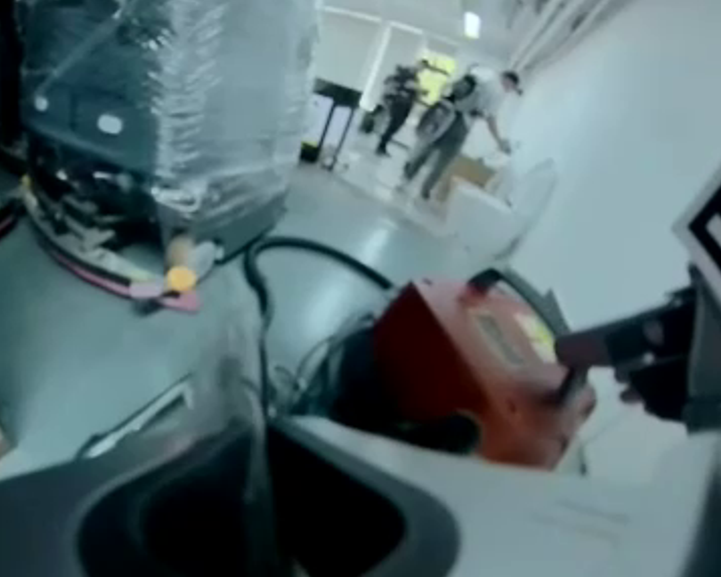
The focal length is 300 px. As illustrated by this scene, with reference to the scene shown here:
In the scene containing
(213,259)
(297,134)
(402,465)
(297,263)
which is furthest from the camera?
(297,263)

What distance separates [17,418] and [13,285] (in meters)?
0.35

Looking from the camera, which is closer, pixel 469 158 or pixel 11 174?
pixel 11 174

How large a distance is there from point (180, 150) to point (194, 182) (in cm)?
7.9

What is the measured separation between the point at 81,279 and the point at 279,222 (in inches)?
29.09

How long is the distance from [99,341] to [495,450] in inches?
25.63

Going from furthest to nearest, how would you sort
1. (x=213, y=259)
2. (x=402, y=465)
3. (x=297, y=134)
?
(x=297, y=134) > (x=213, y=259) > (x=402, y=465)

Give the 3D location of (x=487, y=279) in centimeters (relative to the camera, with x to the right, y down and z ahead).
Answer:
(12.4, -0.8, 30.6)

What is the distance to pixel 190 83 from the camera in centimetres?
38.7

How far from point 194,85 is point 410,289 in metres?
0.47

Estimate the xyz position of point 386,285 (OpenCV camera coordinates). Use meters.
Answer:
(0.092, -0.010, 1.097)

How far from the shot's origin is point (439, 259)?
157.0 centimetres

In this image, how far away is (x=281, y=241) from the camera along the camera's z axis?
1017 mm

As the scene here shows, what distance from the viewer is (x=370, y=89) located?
527.0 cm

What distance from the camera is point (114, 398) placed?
1.312 feet

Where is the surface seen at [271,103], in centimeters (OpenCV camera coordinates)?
(-18.0, -42.8, 61.0)

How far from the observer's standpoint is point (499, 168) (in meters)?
3.40

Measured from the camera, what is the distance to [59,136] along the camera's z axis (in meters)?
0.38

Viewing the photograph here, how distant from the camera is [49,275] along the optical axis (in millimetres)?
470

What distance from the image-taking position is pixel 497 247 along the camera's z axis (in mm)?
2696

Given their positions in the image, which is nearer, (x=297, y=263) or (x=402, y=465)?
(x=402, y=465)

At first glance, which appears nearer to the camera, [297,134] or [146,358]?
[146,358]

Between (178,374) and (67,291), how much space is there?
0.35 m
